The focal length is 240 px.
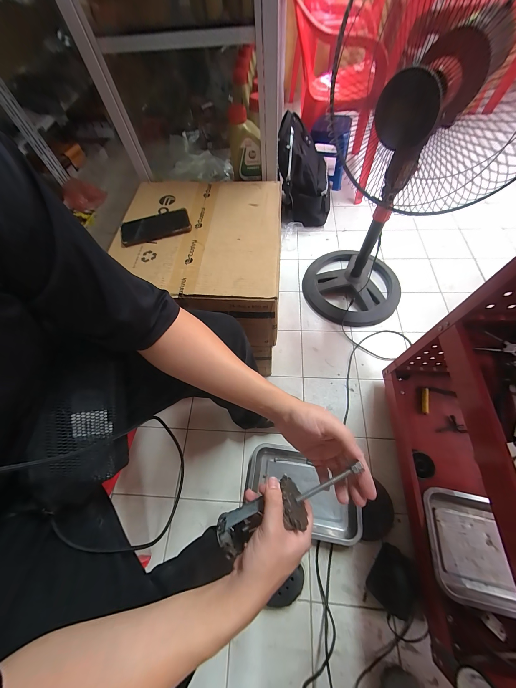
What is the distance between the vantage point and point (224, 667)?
0.575 metres

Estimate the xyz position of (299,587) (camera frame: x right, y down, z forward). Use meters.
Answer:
(0.103, 0.601, 0.582)

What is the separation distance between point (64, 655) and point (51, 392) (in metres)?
0.237

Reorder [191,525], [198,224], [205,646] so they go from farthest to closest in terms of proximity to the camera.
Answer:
[191,525] > [198,224] > [205,646]

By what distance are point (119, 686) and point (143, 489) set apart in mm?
652

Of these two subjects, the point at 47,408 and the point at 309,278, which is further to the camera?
the point at 309,278

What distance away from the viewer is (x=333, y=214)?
1.321 m

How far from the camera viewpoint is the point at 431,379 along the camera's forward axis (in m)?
0.777

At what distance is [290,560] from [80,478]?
0.268m

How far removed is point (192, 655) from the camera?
0.209 metres

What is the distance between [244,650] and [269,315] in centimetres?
82.4

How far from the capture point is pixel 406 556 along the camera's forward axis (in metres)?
0.616

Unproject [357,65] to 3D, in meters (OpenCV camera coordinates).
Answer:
(0.490, -1.366, 1.154)

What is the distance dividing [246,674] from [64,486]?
705 mm

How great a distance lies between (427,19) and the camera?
1295mm

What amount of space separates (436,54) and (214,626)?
0.878 metres

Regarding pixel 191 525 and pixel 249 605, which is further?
pixel 191 525

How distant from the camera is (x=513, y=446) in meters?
0.418

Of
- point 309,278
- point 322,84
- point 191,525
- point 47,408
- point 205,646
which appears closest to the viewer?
point 205,646

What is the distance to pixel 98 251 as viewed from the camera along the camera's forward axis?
24.0 centimetres

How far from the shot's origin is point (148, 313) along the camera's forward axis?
0.935 feet

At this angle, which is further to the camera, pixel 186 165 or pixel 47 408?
pixel 186 165

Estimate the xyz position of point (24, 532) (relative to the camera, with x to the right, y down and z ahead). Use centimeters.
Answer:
(-27.2, 21.9, 27.4)
